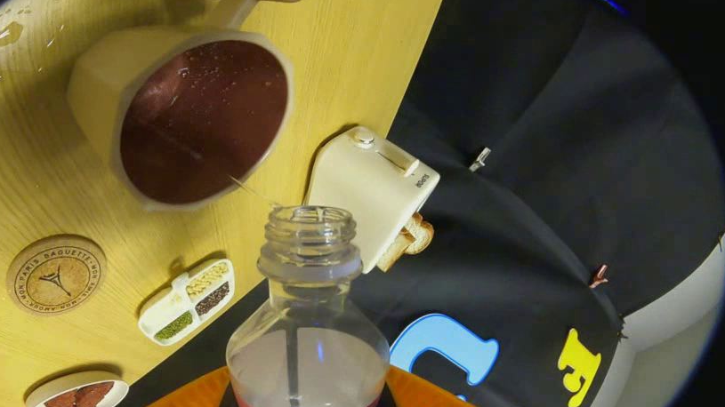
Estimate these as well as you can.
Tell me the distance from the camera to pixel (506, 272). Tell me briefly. Approximately 32.9 inches.
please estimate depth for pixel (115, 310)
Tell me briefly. Depth: 7.6 inches.
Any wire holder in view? No
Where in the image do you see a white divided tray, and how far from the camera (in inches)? (188, 300), 11.0 inches
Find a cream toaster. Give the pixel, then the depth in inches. (372, 192), 15.0 inches
